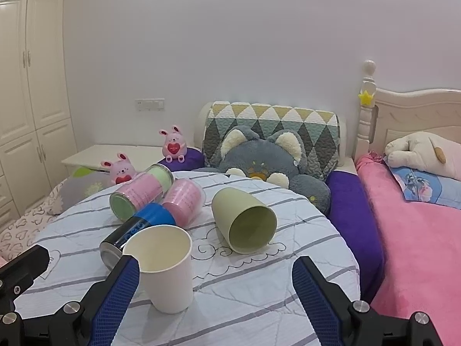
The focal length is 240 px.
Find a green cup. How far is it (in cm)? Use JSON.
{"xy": [248, 225], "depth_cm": 37.6}
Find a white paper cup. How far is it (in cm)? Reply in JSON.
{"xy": [162, 249], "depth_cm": 26.5}
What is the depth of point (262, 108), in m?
1.13
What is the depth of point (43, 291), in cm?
25.9
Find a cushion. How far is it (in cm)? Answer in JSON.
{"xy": [316, 128], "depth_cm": 99.8}
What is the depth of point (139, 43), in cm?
125.3
